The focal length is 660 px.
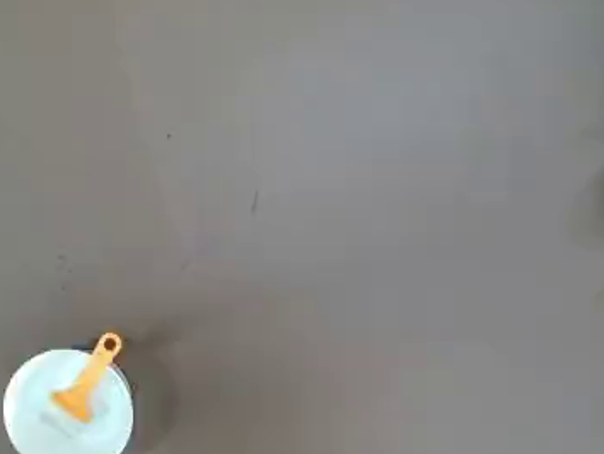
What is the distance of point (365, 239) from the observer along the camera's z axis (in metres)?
0.63

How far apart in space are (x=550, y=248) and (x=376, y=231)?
0.539 ft

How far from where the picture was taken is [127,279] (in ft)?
2.04

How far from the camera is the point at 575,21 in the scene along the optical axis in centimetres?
62.1

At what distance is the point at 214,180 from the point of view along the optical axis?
0.62 metres

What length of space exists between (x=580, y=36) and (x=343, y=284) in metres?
0.31

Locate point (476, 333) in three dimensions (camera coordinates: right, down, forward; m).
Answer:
(0.166, 0.103, 0.635)

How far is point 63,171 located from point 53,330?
154 millimetres

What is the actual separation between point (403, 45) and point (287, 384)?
1.103 feet

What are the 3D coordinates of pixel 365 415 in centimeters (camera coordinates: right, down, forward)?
(6.2, 18.4, 63.7)

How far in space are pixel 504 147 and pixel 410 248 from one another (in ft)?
0.41

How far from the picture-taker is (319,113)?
2.034 ft

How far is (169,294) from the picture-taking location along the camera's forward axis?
0.62 meters

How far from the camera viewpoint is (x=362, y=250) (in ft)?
2.06

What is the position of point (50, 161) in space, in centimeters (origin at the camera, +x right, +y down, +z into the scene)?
(-23.8, -6.2, 61.5)

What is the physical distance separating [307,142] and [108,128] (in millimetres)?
187

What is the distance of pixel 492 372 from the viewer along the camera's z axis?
0.64 m

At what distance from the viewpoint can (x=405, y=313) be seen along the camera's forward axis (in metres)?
0.63
